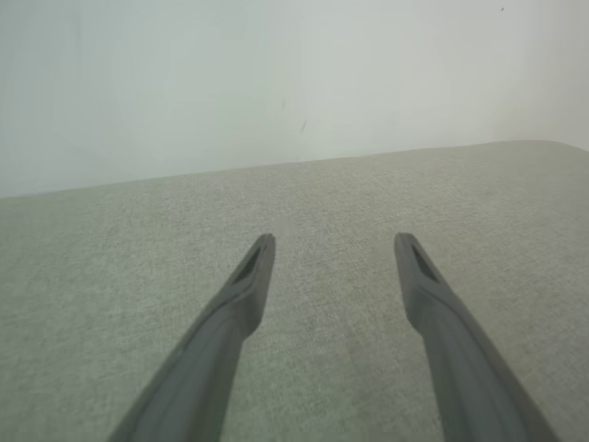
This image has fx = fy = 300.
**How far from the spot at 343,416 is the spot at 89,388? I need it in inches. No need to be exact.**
Straight line: 4 inches.

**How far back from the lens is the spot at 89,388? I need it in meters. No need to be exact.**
Approximately 0.12 meters.

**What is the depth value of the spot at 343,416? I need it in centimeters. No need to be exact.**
Approximately 10 centimeters.

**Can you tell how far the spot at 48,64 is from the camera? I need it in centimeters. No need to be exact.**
That's 37 centimeters.

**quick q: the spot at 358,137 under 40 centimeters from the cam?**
no

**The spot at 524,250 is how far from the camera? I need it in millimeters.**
Approximately 181 millimeters.

